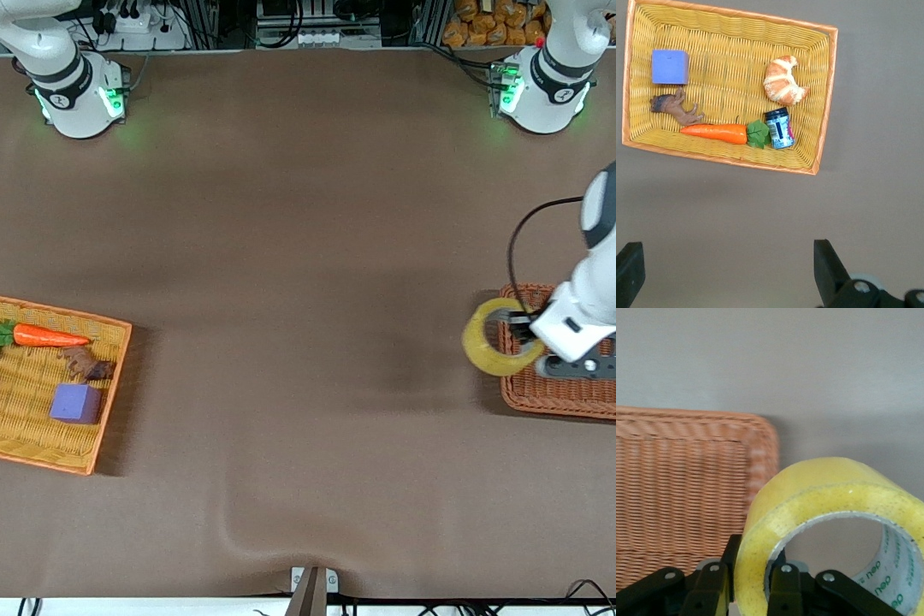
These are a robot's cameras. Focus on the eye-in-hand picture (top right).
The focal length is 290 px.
**what depth is the yellow basket located at x=725, y=157 at
Report lengths in mm. Answer in a sentence.**
The picture puts the yellow basket located at x=725, y=157 at a depth of 574 mm.

**Hey, how wide's the yellow basket located at x=725, y=157, in mm? Answer in a sentence.**
Edge to edge, the yellow basket located at x=725, y=157 spans 394 mm.

